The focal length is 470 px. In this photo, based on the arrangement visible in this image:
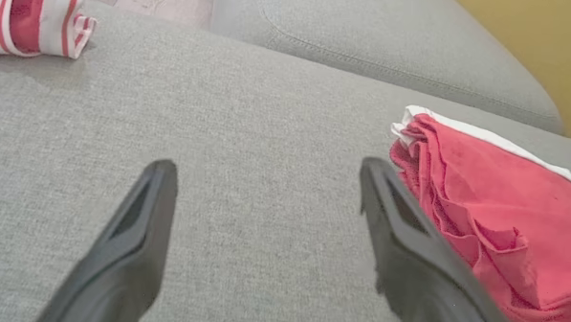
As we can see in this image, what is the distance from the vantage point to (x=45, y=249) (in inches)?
8.00

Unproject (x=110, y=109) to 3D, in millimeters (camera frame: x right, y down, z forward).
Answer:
(-109, -32, 286)

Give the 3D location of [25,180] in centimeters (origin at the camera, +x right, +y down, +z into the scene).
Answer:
(-12.8, 1.0, 22.5)

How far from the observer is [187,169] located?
26.9cm

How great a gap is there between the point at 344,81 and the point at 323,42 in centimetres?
19.7

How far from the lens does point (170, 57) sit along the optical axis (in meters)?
0.369

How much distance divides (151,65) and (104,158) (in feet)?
0.382

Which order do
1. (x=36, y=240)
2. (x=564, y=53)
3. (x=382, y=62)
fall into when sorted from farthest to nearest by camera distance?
(x=564, y=53) > (x=382, y=62) > (x=36, y=240)

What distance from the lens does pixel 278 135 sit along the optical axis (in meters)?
0.326

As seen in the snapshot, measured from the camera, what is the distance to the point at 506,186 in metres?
0.286

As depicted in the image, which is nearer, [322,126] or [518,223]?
[518,223]

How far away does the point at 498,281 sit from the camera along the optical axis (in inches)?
8.79

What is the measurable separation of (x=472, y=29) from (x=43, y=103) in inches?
32.81

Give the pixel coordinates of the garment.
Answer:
(535, 249)

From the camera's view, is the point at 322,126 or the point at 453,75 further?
the point at 453,75

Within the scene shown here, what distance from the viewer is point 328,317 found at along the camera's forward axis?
9.04 inches

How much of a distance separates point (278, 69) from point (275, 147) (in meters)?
0.135

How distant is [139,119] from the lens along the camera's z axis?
28.9 centimetres
